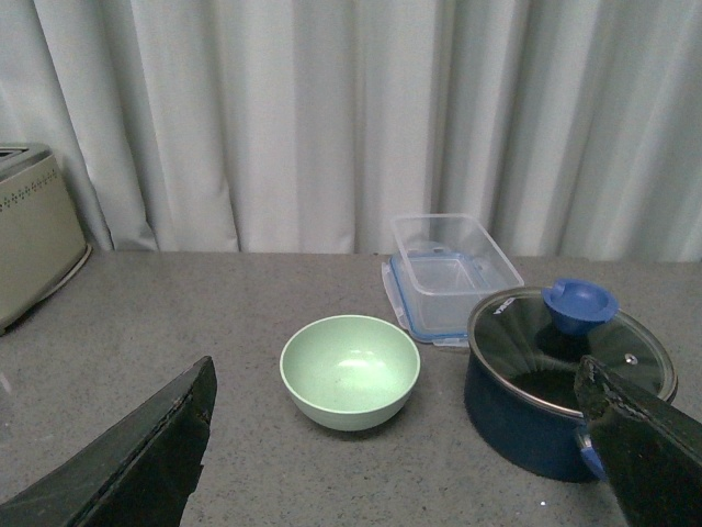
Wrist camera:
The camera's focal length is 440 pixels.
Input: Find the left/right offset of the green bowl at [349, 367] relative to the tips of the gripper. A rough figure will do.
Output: left 1 centimetre
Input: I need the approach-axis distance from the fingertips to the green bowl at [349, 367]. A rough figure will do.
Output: about 29 centimetres
